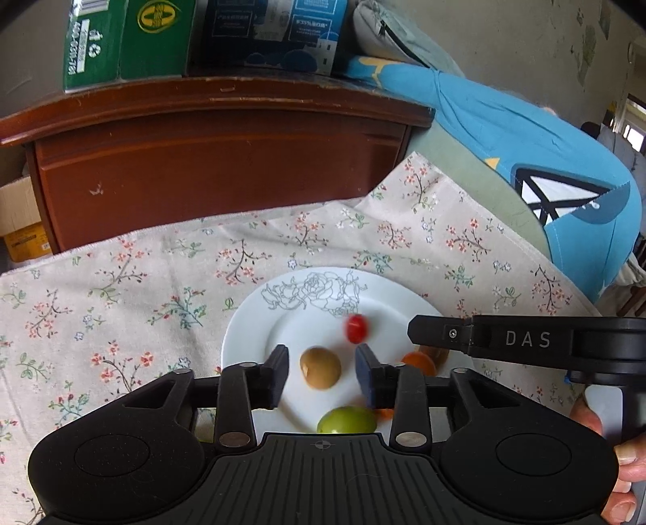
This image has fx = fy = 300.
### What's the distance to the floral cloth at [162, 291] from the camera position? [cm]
~24.3 cm.

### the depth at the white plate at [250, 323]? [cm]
~22.4 cm.

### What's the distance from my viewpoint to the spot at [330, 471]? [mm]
~51 mm.

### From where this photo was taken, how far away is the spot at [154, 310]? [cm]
~22.5 cm.

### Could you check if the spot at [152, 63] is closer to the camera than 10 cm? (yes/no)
No.

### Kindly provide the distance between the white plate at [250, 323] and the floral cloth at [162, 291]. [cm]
~9.4 cm.

